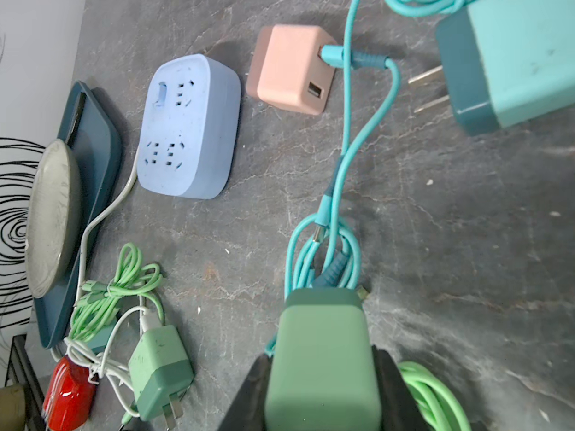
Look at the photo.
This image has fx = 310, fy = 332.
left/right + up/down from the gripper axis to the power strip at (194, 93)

left: 0.091 metres and up: 0.048 metres

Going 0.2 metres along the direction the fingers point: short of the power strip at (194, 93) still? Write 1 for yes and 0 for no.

0

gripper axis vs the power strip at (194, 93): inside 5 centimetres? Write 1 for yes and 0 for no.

0

